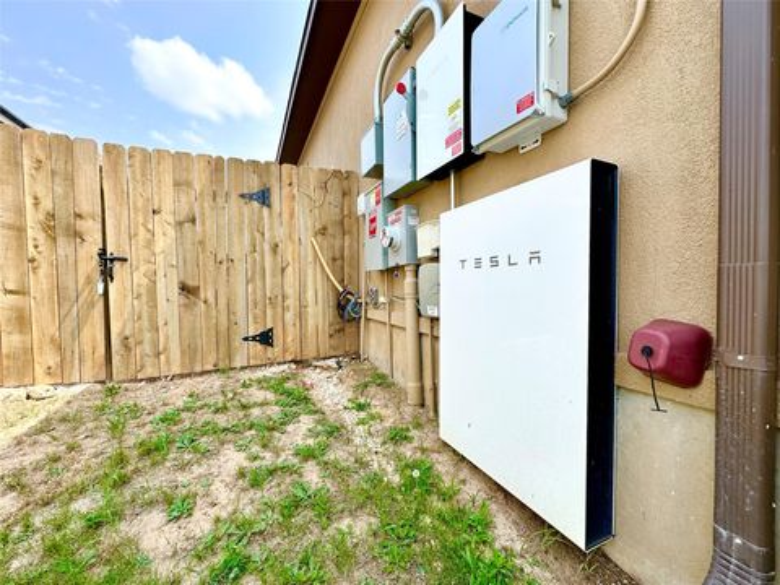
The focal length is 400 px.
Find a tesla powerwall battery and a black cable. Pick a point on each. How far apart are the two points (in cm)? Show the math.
Tesla powerwall battery: at (537, 342), depth ≈ 133.9 cm
Black cable: at (652, 377), depth ≈ 112.8 cm
Offset in the image plane ≈ 25.6 cm
Depth offset = 133.9 − 112.8 = 21.1 cm
Distance = √(offset in the image plane² + depth offset²) = √(25.6² + 21.1²) = 33.2 cm
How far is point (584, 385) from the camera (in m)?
1.20
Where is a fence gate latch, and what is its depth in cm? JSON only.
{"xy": [106, 267], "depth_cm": 261.7}
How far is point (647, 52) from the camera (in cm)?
117.8
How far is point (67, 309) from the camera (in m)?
2.53
